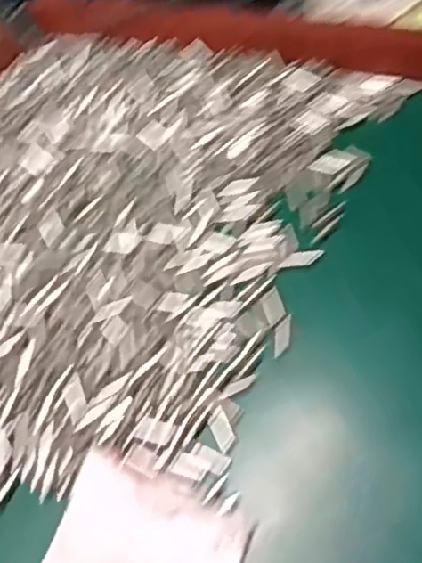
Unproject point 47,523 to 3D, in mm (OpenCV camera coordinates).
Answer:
(-83, 122, 310)

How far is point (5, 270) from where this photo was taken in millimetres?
380

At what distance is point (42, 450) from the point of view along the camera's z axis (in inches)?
12.81

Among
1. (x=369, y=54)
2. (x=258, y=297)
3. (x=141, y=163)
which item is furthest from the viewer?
(x=369, y=54)

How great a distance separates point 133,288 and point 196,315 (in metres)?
0.045

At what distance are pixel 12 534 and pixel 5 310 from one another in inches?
4.92

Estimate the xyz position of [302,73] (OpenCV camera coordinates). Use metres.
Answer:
(0.070, -0.160, 0.465)

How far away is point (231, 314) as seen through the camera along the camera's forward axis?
1.191 ft

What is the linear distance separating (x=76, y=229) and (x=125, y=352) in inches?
3.67

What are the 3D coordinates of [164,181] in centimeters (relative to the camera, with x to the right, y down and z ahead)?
(-3.2, -6.9, 41.7)

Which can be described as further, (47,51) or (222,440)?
(47,51)

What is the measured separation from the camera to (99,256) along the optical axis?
0.379m

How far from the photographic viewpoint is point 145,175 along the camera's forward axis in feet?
1.360

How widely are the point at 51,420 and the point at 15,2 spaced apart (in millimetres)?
397

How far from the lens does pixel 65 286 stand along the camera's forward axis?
1.206 feet

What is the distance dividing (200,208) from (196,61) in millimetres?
148

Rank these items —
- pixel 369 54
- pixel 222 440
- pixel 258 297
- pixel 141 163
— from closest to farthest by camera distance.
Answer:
pixel 222 440
pixel 258 297
pixel 141 163
pixel 369 54

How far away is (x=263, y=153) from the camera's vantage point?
426 millimetres

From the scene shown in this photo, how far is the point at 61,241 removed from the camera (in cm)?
38.9

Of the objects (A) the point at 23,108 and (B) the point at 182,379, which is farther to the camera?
(A) the point at 23,108

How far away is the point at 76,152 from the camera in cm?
42.8

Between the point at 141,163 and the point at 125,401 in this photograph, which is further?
the point at 141,163

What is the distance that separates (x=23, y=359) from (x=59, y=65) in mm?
260
